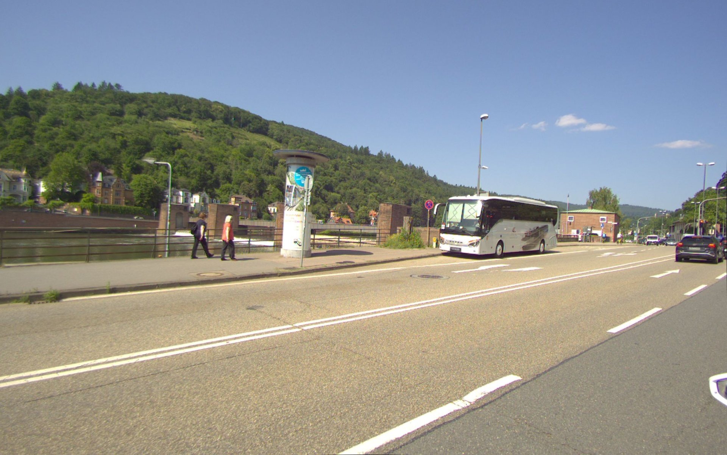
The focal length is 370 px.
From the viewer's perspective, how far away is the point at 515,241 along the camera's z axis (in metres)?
23.7

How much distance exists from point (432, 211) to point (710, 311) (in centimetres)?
1454

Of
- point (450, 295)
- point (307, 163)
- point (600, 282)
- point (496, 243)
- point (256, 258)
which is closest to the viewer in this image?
point (450, 295)

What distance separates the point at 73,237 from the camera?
38.3 ft

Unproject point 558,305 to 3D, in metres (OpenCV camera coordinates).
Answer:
(3.99, 1.51, 7.74)

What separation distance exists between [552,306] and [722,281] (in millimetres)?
8807

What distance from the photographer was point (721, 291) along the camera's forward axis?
10020 millimetres

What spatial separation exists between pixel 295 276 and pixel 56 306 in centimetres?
578

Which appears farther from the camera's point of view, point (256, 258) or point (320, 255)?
point (320, 255)

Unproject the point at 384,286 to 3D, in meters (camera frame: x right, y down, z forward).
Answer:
(0.49, 1.43, 9.94)

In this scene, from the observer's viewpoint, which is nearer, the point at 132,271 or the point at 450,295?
the point at 450,295

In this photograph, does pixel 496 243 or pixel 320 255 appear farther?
pixel 496 243

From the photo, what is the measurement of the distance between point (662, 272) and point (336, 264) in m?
12.7

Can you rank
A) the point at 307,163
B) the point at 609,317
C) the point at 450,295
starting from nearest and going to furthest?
the point at 609,317, the point at 450,295, the point at 307,163

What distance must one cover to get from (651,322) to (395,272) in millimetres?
7449

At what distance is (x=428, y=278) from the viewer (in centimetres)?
1159

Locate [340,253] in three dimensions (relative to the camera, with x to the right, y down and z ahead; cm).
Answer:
(-123, 103, 1754)

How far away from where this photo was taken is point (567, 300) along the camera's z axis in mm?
8292

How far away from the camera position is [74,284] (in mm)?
8534

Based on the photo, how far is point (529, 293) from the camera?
927 cm

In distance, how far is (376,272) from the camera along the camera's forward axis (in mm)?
12872

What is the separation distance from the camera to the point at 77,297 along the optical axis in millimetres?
7927

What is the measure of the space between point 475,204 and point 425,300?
12.6 meters
